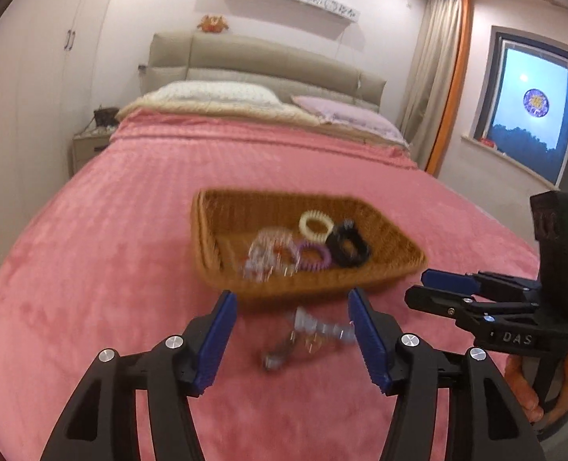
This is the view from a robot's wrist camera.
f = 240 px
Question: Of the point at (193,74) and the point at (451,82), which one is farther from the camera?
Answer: the point at (451,82)

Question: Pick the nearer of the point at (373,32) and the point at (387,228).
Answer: the point at (387,228)

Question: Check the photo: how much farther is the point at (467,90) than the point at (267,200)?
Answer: 3.5 ft

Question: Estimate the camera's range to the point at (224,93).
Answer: 3.4 ft

